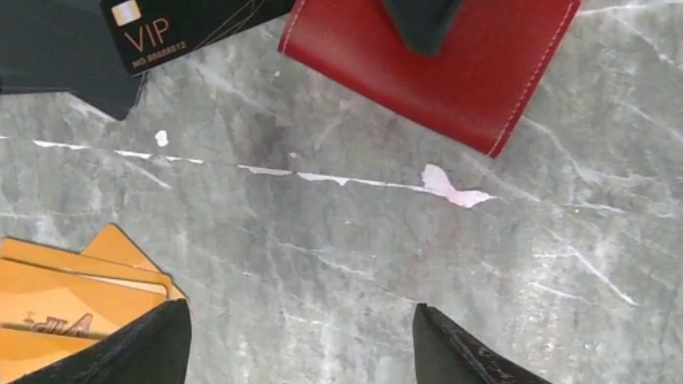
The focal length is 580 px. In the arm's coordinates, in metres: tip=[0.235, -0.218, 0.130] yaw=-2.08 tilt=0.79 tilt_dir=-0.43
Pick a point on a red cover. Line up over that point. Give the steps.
Red cover: at (460, 91)
Going straight down, the gripper lands at: (332, 262)
Error right in the image ~ 0.054 m
Error up in the image ~ 0.075 m
Image right, in the arm's axes = (cos(yaw), sin(yaw)) = (cos(-2.08), sin(-2.08)) = (-0.487, -0.873)
Image up, in the arm's axes = (-sin(yaw), cos(yaw)) = (0.873, -0.487)
Move = error right * image right + error up * image up = 0.054 * (-0.487, -0.873) + 0.075 * (0.873, -0.487) = (0.039, -0.084) m
Target = tip + move = (0.235, -0.218) + (0.039, -0.084) = (0.274, -0.302) m
Distance to move = sqrt(0.039**2 + (-0.084)**2) = 0.093 m
Lined up to begin with (within 0.02 m)? 0.093 >= 0.02, so no
